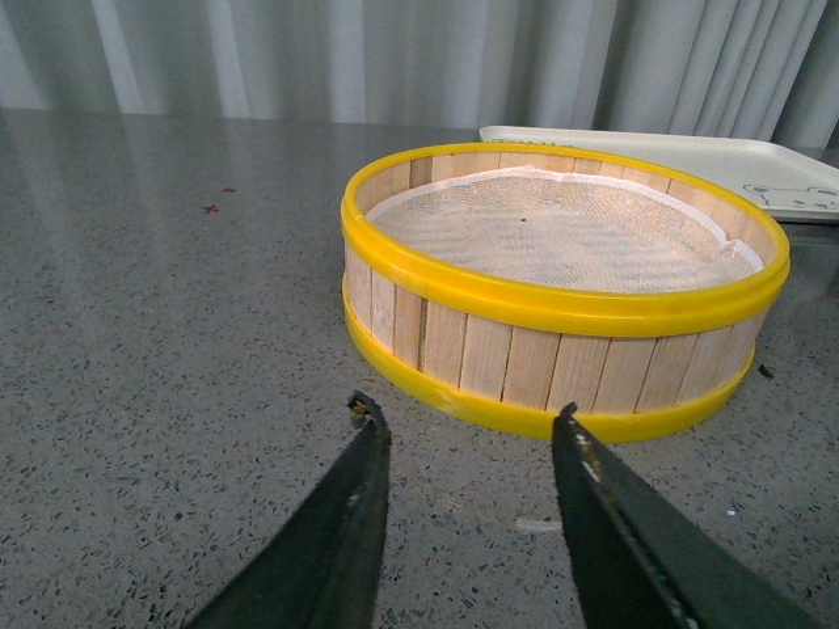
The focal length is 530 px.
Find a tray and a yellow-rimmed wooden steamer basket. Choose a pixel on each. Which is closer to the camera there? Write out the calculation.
Tray: pixel (793, 186), depth ≈ 55.5 cm
Yellow-rimmed wooden steamer basket: pixel (496, 350), depth ≈ 19.5 cm
Comparison: 19.5 < 55.5
Closer to the camera: yellow-rimmed wooden steamer basket
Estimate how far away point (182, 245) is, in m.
0.352
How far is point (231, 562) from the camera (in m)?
0.159
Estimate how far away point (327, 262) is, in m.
0.339
